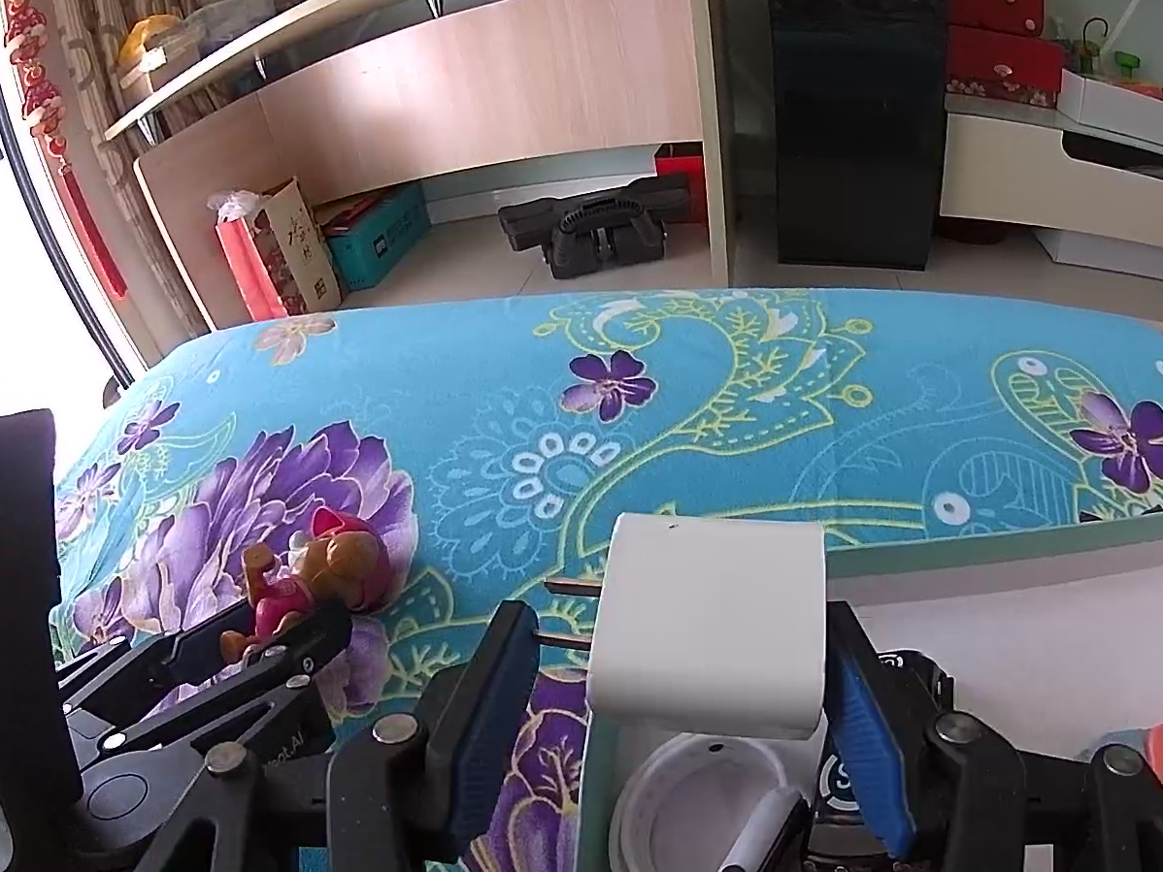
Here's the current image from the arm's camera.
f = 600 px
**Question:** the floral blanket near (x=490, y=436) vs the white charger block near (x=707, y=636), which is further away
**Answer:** The floral blanket.

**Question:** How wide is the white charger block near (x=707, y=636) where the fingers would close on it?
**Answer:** About 4.0cm.

